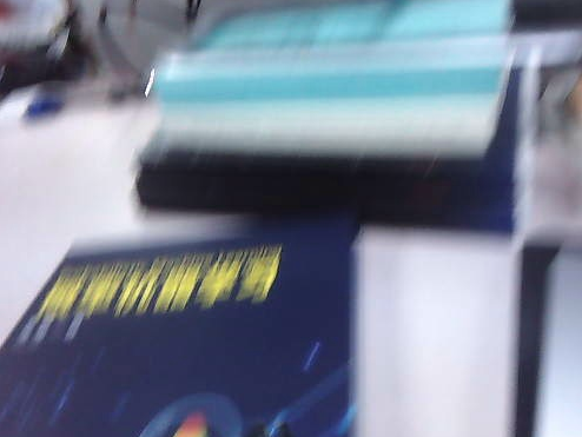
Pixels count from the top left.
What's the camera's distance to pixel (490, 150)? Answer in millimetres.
Approx. 328 millimetres.
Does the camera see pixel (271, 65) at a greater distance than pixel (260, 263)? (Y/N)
Y.
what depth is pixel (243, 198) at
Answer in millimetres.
Approx. 393 millimetres.
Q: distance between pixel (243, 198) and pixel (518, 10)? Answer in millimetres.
Approx. 327 millimetres.
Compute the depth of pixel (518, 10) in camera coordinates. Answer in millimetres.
Approx. 498 millimetres.
